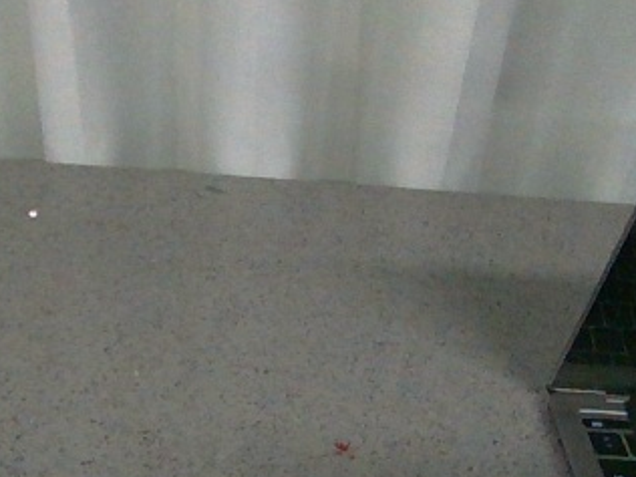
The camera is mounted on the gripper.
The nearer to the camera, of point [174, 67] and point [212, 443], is point [212, 443].
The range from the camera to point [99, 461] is 40 centimetres.
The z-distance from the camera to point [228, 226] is 59 centimetres.
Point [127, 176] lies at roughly 64 centimetres from the camera.
